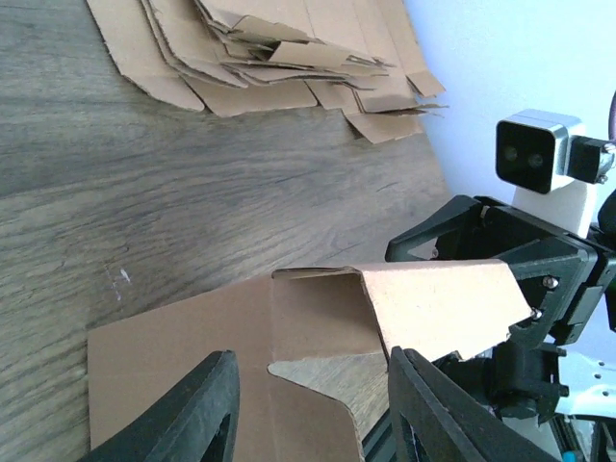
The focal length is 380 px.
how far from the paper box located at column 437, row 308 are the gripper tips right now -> approx. 0.062 metres
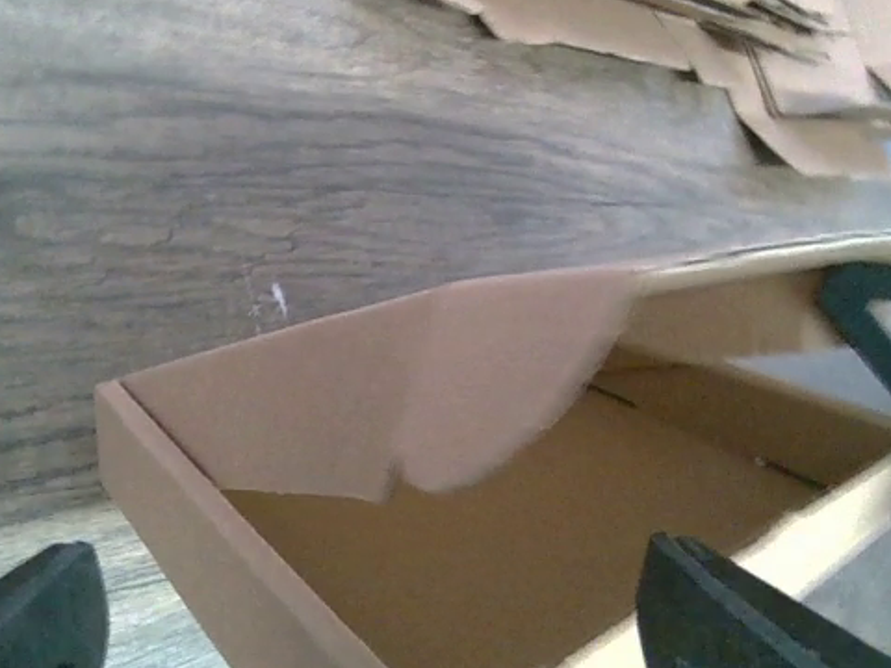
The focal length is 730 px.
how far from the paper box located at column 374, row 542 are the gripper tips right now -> approx. 0.108 metres
